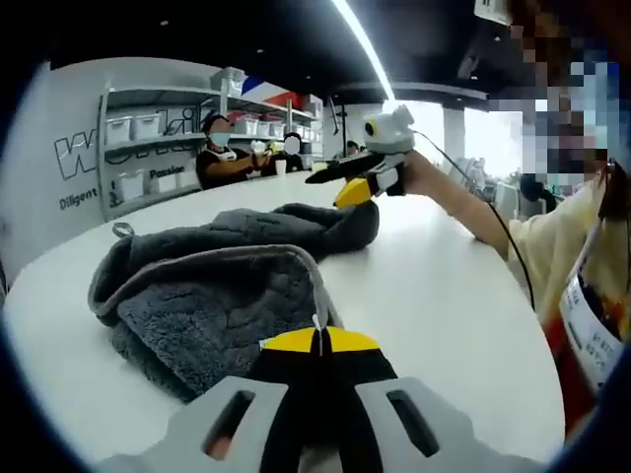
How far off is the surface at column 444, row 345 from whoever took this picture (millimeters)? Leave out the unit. 128
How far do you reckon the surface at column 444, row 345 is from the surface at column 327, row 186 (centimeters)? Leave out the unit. 83.9
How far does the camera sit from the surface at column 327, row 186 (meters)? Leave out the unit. 0.908
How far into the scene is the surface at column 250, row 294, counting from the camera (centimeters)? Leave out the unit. 14.7
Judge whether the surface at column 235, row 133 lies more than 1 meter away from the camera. yep
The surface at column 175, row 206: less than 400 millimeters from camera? nope
